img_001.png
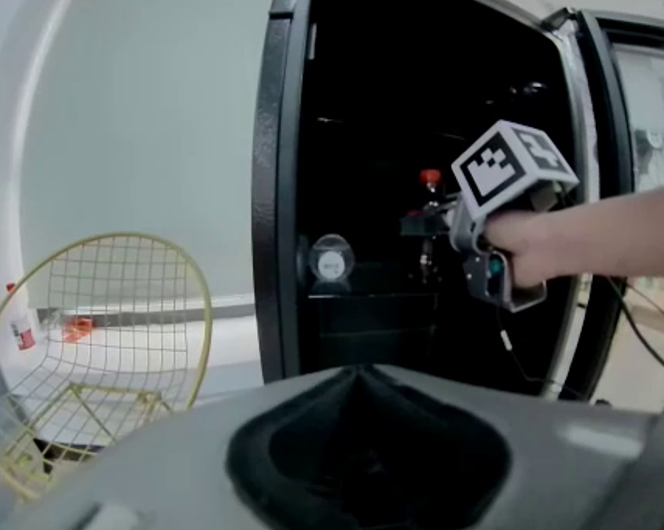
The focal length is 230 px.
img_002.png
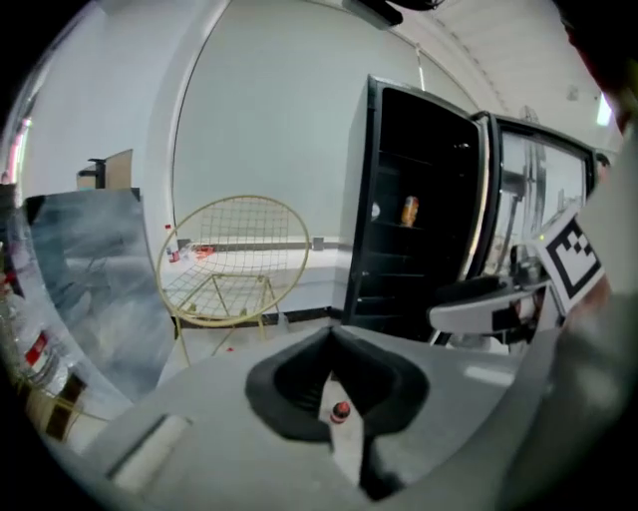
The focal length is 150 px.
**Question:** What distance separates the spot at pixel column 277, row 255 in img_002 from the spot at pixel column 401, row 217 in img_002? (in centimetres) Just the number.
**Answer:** 70.4

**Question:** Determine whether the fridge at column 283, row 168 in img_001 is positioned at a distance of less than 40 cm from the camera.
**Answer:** Yes.

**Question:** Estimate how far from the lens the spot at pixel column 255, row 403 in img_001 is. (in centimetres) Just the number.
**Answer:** 7.4

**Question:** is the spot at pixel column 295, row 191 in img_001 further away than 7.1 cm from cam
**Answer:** Yes.

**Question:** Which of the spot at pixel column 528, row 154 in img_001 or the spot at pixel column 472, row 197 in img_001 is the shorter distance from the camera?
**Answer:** spot at pixel column 528, row 154 in img_001

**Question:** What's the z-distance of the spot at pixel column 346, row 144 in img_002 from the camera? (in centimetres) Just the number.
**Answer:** 82.6

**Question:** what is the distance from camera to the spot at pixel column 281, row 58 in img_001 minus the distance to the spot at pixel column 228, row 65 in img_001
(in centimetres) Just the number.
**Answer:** -45.1

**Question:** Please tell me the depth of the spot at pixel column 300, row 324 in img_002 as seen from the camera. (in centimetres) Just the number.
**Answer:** 90.0

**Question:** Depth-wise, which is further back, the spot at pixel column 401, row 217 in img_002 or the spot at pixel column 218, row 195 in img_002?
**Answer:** spot at pixel column 218, row 195 in img_002

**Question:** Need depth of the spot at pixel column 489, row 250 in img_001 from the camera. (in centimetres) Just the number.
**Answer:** 19.1

